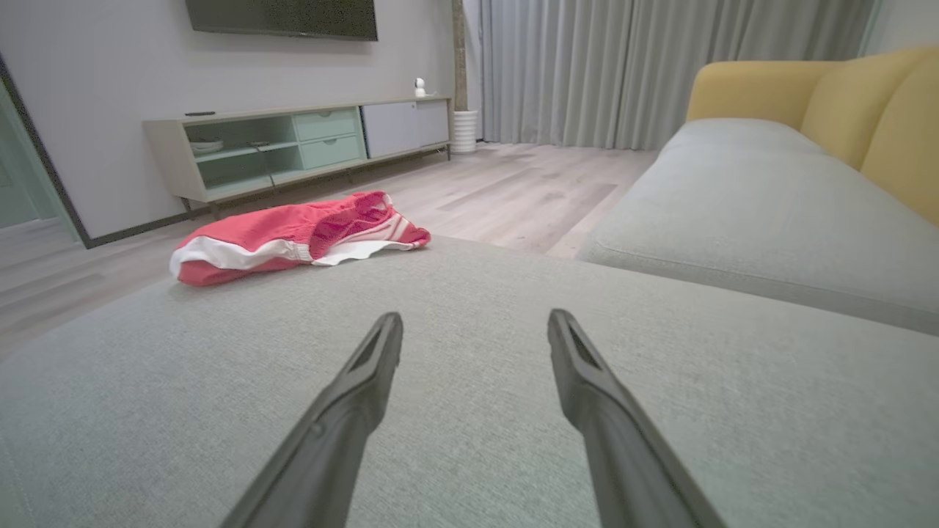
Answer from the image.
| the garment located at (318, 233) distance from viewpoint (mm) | 446 |
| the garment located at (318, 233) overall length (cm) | 27 |
